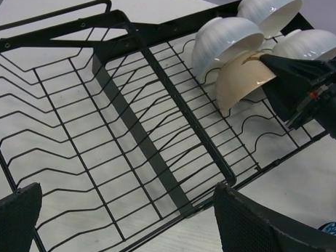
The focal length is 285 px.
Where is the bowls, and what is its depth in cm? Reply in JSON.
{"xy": [227, 41], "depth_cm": 40.1}
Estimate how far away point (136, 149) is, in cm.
42.9
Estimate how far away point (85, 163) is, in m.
0.41
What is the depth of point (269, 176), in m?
0.46
